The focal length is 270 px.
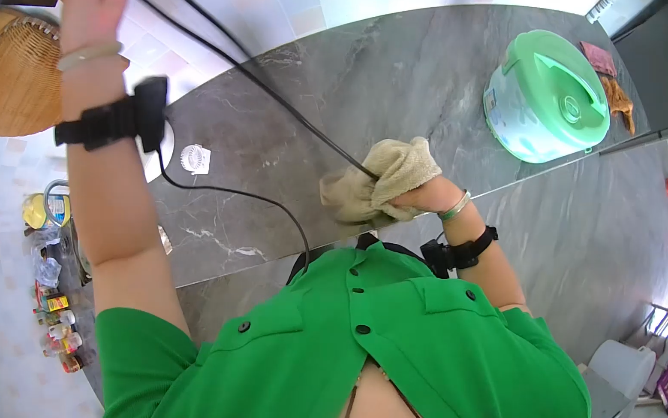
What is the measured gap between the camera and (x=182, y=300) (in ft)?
5.22

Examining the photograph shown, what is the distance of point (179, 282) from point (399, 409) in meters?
0.80

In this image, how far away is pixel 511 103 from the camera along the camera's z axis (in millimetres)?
436

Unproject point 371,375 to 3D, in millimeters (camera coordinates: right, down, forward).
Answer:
(28, 124, 168)

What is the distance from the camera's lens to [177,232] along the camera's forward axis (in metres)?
0.72

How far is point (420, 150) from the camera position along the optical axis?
32.3 centimetres

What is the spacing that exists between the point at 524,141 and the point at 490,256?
36.1 centimetres

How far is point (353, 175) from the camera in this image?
359mm

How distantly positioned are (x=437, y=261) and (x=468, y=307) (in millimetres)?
176

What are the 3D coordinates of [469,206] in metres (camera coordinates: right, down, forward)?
(0.193, -0.005, 0.344)

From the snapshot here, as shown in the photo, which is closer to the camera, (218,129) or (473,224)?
(473,224)

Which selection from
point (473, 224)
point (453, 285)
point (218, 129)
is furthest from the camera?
point (218, 129)

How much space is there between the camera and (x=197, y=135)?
718 millimetres

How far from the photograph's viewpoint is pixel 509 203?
4.724 feet

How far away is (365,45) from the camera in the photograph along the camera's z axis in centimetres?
65.7

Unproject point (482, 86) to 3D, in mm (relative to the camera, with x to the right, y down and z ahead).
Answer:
(422, -355, 612)

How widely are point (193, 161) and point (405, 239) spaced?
1.10 metres

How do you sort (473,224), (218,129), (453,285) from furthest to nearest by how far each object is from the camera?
1. (218,129)
2. (473,224)
3. (453,285)

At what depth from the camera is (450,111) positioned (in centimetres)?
62.1

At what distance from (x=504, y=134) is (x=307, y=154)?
505mm

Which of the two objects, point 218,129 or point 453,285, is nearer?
point 453,285

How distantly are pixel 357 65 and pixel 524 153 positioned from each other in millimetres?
505

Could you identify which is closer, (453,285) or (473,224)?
(453,285)
